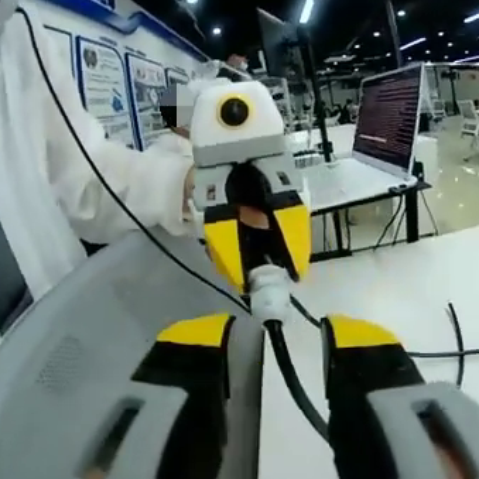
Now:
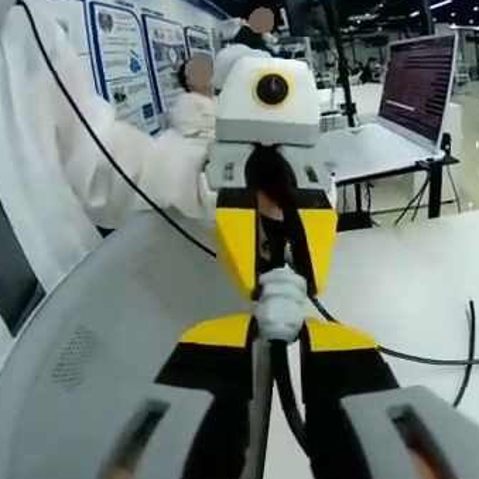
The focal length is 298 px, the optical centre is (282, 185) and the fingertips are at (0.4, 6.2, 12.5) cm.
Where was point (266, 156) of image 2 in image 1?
[242, 170]
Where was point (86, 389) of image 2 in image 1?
[70, 391]
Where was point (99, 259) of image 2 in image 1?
[85, 272]
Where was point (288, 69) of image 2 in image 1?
[257, 89]
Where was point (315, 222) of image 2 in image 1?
[290, 220]
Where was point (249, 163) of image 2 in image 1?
[228, 181]
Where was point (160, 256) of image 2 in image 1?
[145, 274]
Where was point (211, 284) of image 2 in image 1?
[193, 304]
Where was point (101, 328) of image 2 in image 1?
[87, 337]
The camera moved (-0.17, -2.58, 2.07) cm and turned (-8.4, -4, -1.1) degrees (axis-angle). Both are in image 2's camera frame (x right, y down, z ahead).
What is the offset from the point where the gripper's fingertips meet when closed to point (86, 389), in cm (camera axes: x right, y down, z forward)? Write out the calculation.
In image 1: (70, 391)
Lens distortion: significant, but it mostly cancels in the depth
Without the rotation = (70, 391) rotated by (8.4, 4, 1.1) degrees = (112, 322)
Disparity in y = 322 - 389 = -67 px
Pixels from centre = 322 - 185 = 137 px
Depth = (focal length × move down - pixels from centre × move ahead) / disparity = (298 × (-2.58) - 137 × 2.07) / (-67) = (-768.84 - 283.59) / (-67) = -1052.43 / (-67) = 15.7 cm
Right of the camera ≈ -15.7 cm
Down from the camera ≈ 16.3 cm
Offset = (right, down, depth) - fingertips = (-15.7, 16.3, 15.7) - (0.4, 6.2, 12.5) = (-16.1, 10.1, 3.2) cm
Would closing now pinch that exact spot? no
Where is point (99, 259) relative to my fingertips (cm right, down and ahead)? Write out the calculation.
In image 1: (85, 272)
Lens distortion: too large to triangulate
Depth by eye ≈ 24.1 cm
Right of the camera ≈ -17.6 cm
Down from the camera ≈ 7.0 cm
Offset = (right, down, depth) - fingertips = (-17.6, 7.0, 24.1) - (0.4, 6.2, 12.5) = (-18.0, 0.8, 11.6) cm
Would closing now pinch that exact spot? no
